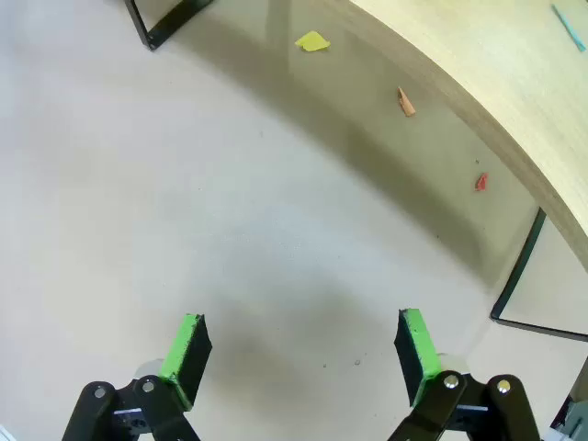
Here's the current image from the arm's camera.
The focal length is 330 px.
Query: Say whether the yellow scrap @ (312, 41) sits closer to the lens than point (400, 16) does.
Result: no
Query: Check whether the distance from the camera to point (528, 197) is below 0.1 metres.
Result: no
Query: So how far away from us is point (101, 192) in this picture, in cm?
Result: about 23.3 centimetres
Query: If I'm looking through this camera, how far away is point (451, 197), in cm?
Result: about 26.7 centimetres
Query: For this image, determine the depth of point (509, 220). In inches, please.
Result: about 10.8 inches
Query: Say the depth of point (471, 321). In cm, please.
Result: about 26.0 centimetres
